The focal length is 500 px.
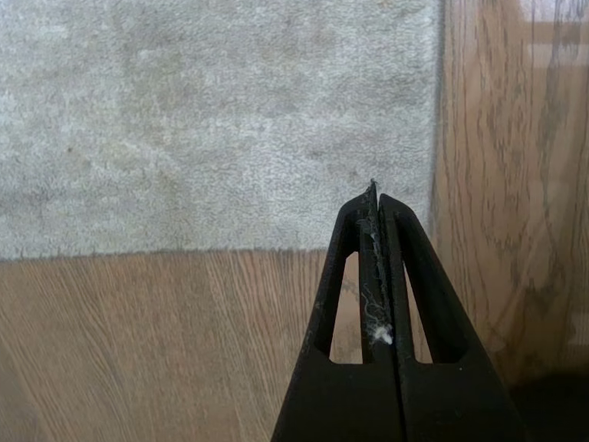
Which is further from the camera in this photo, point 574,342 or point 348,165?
point 574,342

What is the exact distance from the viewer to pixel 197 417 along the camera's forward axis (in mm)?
618

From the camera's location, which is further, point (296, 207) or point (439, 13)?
point (296, 207)

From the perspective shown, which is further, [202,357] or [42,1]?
[202,357]

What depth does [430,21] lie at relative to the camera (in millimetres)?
400

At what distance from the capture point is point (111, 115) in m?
0.462

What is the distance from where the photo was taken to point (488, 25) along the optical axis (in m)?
0.407

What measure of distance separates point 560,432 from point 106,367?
49.9 cm

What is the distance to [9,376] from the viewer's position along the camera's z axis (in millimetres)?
622

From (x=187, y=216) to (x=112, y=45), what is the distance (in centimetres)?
16.3

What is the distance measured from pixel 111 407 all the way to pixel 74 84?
0.392 m

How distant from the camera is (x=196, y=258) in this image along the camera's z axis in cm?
52.1

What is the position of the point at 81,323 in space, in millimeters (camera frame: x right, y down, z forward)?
(-239, 116, 574)

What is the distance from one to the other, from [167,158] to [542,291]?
0.403 meters

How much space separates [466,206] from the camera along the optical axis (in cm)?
47.4

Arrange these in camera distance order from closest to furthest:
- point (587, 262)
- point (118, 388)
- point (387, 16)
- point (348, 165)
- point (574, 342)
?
point (387, 16), point (348, 165), point (587, 262), point (574, 342), point (118, 388)

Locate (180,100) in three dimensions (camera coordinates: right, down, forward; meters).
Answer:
(-0.099, -0.106, 0.449)

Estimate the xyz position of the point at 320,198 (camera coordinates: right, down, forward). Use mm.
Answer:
(24, -21, 460)

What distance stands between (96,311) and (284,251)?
0.747 feet

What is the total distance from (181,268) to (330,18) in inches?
11.33

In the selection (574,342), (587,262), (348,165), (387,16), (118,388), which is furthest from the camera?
(118,388)

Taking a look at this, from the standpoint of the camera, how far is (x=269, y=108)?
441 mm

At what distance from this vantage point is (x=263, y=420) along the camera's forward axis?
0.613 m
